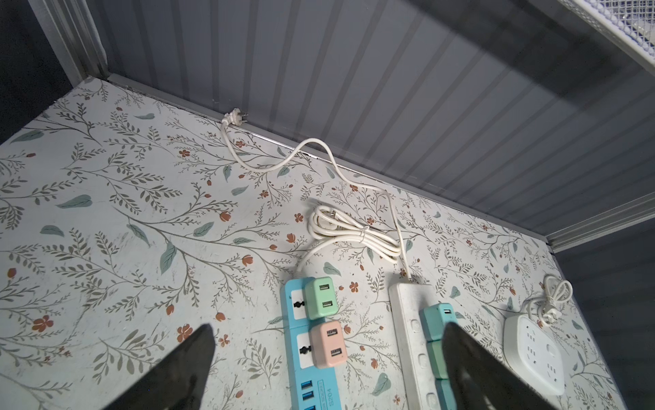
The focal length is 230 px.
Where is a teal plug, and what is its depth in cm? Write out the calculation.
Location: (321, 306)
Edges: (305, 301), (335, 294)
Size in the image = sqrt((335 - 305)^2 + (301 - 294)^2) = 31 px
Real size ≈ 3.9 cm
Distance from the camera = focal length * real size / size in the image = 230 * 3.9 / 31 = 28.9 cm
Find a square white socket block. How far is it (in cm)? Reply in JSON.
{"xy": [533, 355], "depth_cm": 40.2}
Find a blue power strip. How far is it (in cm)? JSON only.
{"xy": [315, 392], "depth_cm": 26.3}
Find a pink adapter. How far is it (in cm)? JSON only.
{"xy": [326, 333], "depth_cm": 25.5}
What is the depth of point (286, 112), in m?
0.47
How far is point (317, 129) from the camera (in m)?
0.50
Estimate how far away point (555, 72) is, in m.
0.37
